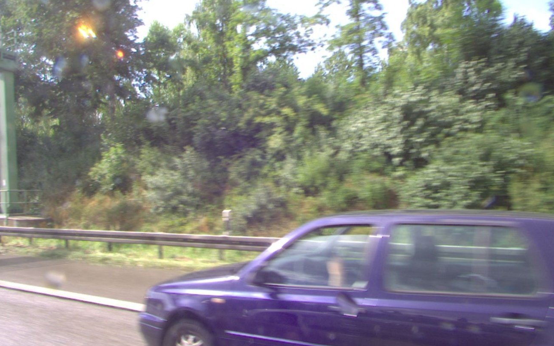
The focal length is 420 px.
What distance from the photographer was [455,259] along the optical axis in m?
3.58

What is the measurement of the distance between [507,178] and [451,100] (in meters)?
2.69

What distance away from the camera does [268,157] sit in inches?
592

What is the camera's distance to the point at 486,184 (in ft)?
33.7

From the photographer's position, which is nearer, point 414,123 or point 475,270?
point 475,270

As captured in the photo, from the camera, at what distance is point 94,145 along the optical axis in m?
21.2

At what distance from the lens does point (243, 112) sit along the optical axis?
55.0ft

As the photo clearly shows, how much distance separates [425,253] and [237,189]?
11.1 m

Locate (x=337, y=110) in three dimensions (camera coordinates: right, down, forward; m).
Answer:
(2.19, -2.18, 15.64)

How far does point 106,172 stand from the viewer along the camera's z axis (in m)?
18.6

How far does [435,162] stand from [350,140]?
113 inches

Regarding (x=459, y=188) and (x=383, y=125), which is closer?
(x=459, y=188)

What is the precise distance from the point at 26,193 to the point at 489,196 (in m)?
20.9

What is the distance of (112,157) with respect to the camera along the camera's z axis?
18.5 metres

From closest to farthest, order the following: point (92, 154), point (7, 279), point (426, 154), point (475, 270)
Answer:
point (475, 270)
point (7, 279)
point (426, 154)
point (92, 154)

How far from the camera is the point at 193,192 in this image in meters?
14.7

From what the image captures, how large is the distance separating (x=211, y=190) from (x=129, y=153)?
6587 millimetres

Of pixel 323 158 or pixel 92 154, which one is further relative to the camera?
pixel 92 154

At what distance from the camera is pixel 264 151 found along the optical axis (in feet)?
51.1

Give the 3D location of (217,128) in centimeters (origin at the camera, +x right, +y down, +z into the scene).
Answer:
(-233, -166, 1640)

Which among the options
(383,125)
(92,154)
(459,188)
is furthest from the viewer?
(92,154)

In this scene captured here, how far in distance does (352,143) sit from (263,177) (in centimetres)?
319

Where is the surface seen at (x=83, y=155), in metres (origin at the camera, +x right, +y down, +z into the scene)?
(-9.88, -0.85, 21.08)
